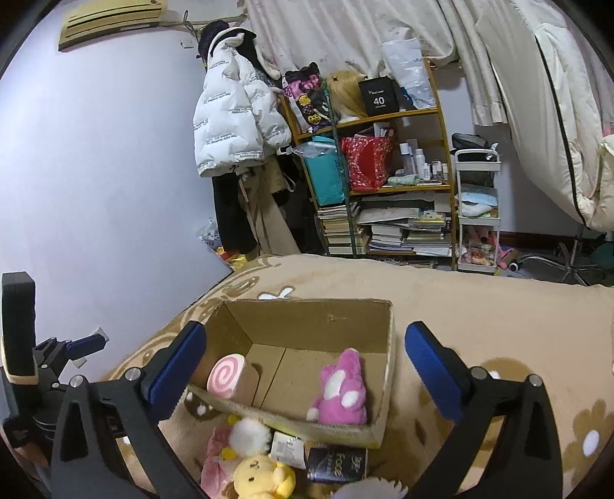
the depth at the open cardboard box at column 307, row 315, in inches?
Somewhere near 11.6 in.
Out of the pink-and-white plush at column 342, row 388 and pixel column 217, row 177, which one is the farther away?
That would be pixel column 217, row 177.
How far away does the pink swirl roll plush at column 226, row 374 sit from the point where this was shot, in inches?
It's 10.8 in away.
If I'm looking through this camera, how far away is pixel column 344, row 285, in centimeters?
About 47.5 cm from the camera.
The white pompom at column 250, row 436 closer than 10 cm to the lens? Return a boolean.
False
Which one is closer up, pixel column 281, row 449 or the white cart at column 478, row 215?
Pixel column 281, row 449 sits closer.
